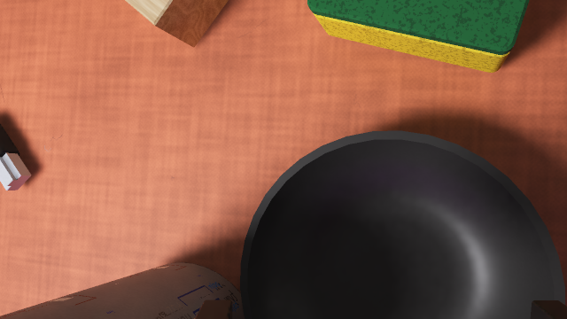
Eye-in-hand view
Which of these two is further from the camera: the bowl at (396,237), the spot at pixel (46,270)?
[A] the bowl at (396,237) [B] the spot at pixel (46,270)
B
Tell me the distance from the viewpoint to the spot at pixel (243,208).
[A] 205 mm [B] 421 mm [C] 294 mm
A
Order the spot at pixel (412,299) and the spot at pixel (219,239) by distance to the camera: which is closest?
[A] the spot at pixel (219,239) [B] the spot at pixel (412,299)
B
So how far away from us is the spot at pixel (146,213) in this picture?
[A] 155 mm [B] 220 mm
B
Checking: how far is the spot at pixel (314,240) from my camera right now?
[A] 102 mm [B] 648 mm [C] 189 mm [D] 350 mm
C
